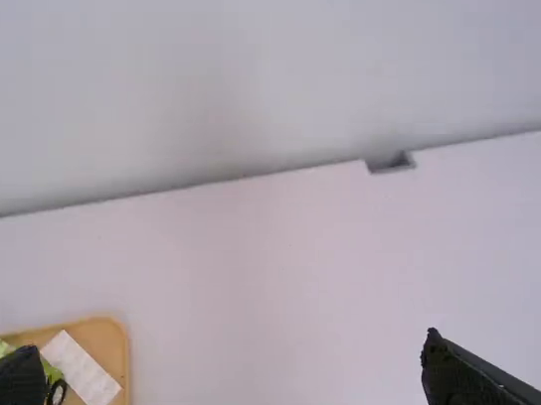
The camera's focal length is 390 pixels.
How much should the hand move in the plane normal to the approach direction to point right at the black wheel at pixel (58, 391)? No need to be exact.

Aligning the claw with the black wheel at pixel (58, 391) in the tool frame takes 17 cm left and 24 cm down.

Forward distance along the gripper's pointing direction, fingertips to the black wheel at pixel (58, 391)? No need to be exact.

19 cm from the fingertips.

